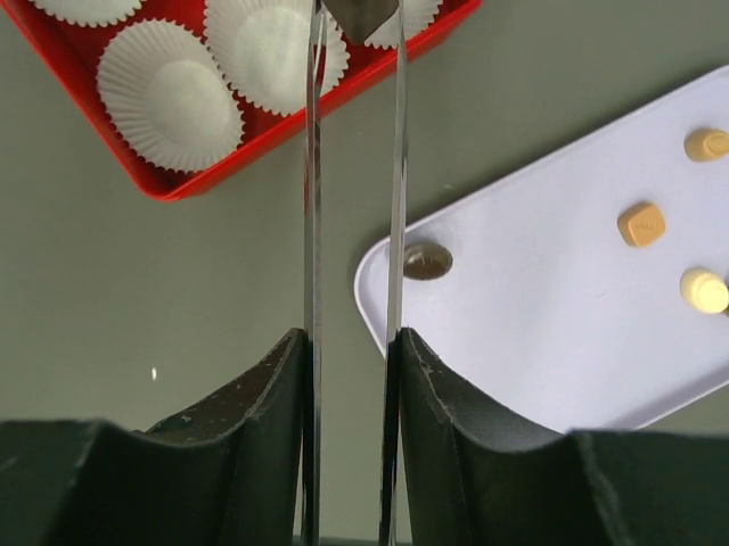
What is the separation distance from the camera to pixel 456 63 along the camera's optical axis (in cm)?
27.5

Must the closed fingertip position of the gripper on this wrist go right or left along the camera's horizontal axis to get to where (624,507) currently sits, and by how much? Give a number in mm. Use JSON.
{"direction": "right", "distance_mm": 21}

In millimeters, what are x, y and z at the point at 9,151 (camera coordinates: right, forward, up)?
(-207, 257, 73)

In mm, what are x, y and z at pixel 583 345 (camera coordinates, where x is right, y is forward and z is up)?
(162, 327, -51)

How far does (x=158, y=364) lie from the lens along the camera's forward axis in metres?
0.30

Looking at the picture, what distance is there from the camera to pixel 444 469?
0.06m

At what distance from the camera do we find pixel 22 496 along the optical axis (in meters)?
0.03

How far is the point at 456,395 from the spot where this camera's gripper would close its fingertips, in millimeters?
63

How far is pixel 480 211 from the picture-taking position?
11.60 inches

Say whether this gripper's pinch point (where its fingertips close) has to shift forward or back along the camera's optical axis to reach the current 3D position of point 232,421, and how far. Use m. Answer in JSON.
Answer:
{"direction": "back", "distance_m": 0.074}

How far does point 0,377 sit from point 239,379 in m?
0.28

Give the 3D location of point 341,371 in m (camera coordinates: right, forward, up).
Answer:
(-0.016, 0.312, -0.066)

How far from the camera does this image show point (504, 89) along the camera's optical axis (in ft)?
0.92

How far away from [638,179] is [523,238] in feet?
0.29

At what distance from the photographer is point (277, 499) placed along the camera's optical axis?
0.08 meters

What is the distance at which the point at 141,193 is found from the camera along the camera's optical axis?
0.888ft

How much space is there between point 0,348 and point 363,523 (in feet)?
0.92

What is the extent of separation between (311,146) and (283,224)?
0.171 ft

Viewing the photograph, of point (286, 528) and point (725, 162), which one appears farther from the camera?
point (725, 162)

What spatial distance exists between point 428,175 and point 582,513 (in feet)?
0.89

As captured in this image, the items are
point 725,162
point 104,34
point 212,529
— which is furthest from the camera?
point 725,162

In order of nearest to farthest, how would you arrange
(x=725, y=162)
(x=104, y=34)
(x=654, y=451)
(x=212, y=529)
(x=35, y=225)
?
(x=654, y=451) < (x=212, y=529) < (x=104, y=34) < (x=35, y=225) < (x=725, y=162)

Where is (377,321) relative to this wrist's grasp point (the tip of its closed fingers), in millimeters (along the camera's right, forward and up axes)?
(13, 153, -10)

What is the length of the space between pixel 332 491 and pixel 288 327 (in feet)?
0.44

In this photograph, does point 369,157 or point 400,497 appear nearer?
point 369,157

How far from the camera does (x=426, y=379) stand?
0.322ft

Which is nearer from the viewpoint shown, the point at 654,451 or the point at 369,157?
the point at 654,451
